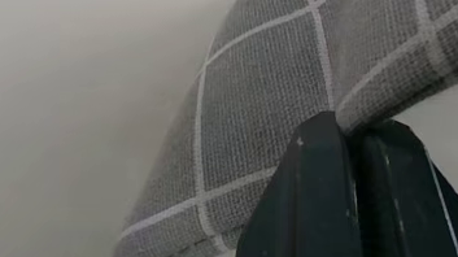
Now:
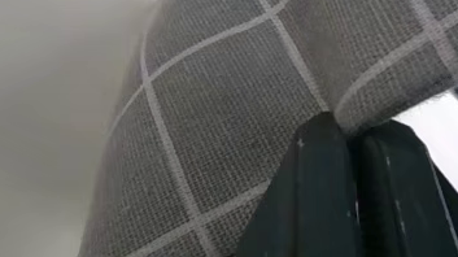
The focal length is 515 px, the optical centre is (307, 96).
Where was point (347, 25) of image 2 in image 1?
moved
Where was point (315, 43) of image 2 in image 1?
moved
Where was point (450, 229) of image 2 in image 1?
on the gripper
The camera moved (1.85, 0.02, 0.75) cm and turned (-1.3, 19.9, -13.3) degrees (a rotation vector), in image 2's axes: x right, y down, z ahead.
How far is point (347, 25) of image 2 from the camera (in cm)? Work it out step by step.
Match in image 1: it moved, so can't triangulate
Estimated depth ≈ 10.0 cm
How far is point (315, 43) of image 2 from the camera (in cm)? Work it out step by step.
Match in image 1: it moved, so can't triangulate
Estimated depth ≈ 11.0 cm
